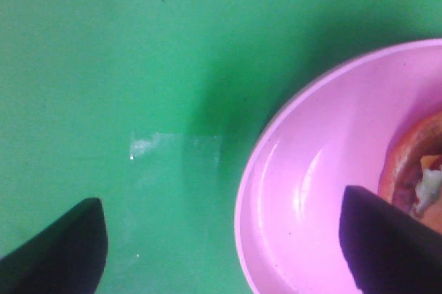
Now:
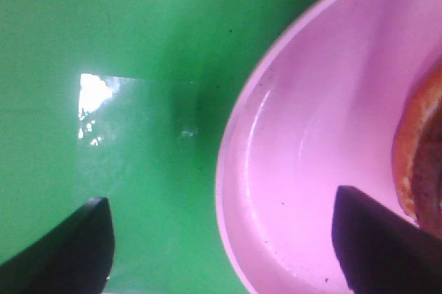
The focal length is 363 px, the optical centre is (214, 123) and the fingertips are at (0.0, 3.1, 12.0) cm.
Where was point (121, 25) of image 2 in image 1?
[162, 94]
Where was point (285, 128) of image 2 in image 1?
[289, 172]
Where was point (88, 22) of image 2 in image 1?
[138, 93]
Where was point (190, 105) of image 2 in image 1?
[214, 155]
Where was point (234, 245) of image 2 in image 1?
[249, 266]
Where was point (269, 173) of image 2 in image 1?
[277, 208]
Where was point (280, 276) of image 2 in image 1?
out of view
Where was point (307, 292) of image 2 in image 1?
out of view
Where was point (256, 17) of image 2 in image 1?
[265, 90]
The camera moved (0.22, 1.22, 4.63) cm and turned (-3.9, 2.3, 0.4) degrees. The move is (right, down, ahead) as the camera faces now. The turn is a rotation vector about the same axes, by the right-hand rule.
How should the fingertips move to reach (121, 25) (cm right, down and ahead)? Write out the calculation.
In image 1: (162, 94)
Lens distortion: small
Corrected for the turn = (162, 94) rotated by (3.9, -2.3, -0.4) degrees = (146, 69)
Parallax in y = 69 − 25 = 44 px
Pixels from centre = 69 − 123 = -54 px
Depth = (focal length × move down − pixels from centre × move ahead) / parallax = (363 × 1.22 − (-54) × 4.63) / 44 = (442.86 − (-250.02)) / 44 = 692.88 / 44 = 15.7 cm
Right of the camera = (x − centre x) × depth / focal length = (121 − 214) × 15.7 / 363 = -4.0 cm
Down from the camera = (y − centre y) × depth / focal length = (25 − 123) × 15.7 / 363 = -4.2 cm
Offset = (right, down, depth) − fingertips = (-4.0, -4.2, 15.7) − (0.0, 3.1, 12.0) = (-4.0, -7.3, 3.7) cm
Between the fingers? no
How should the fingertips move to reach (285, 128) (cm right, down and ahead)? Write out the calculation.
In image 1: (289, 172)
Lens distortion: small, but there's too little parallax to triangulate reliably
Depth by eye ≈ 17.3 cm
Right of the camera = (x − centre x) × depth / focal length = (285 − 214) × 17.3 / 363 = 3.4 cm
Down from the camera = (y − centre y) × depth / focal length = (128 − 123) × 17.3 / 363 = 0.2 cm
Offset = (right, down, depth) − fingertips = (3.4, 0.2, 17.3) − (0.0, 3.1, 12.0) = (3.4, -2.9, 5.3) cm
Between the fingers? no
